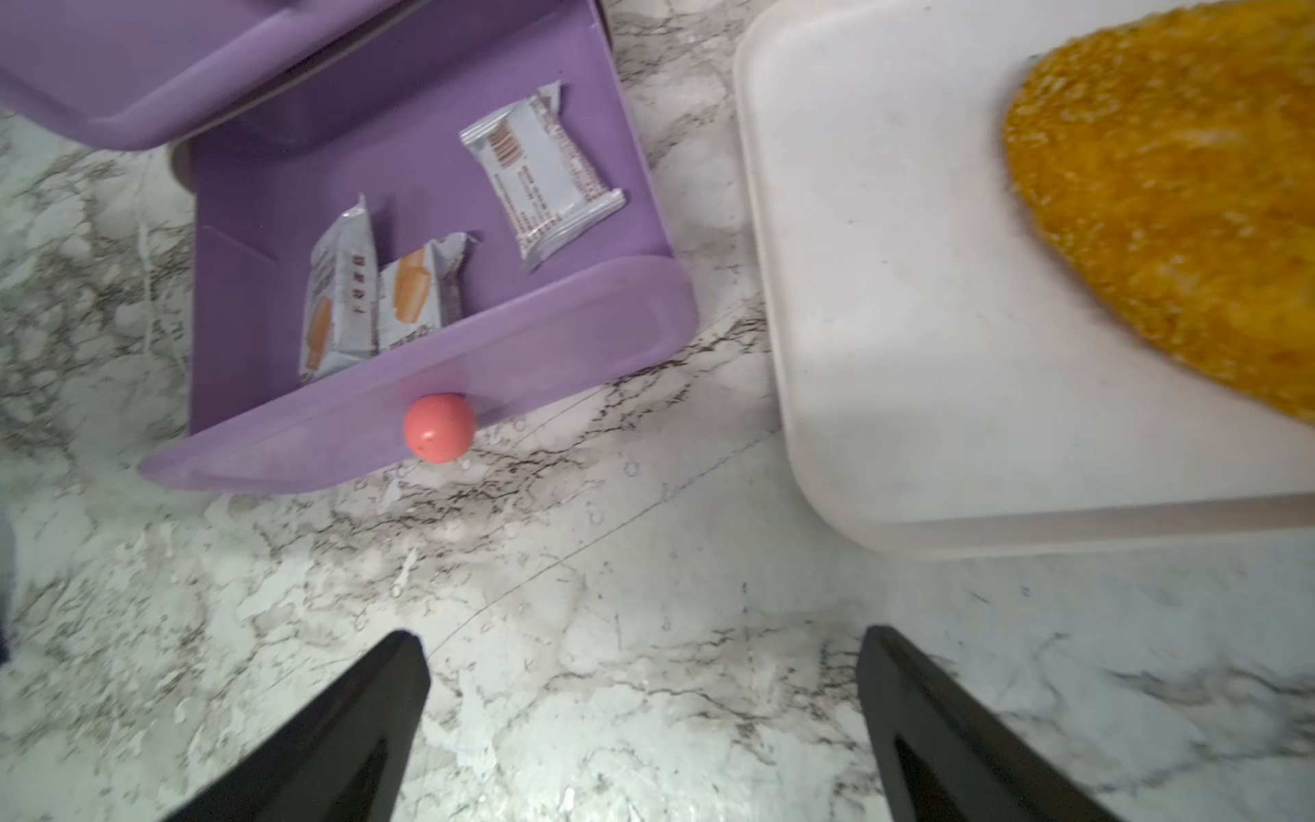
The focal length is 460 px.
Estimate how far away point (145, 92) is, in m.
0.16
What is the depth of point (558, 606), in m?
0.18
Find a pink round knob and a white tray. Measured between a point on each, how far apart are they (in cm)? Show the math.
Pink round knob: pixel (440, 415), depth ≈ 15.7 cm
White tray: pixel (993, 426), depth ≈ 15.4 cm
Offset across the image ≈ 18.7 cm
Depth offset = 15.7 − 15.4 = 0.3 cm
Distance = √(offset across the image² + depth offset²) = √(18.7² + 0.3²) = 18.7 cm
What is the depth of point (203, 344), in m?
0.19
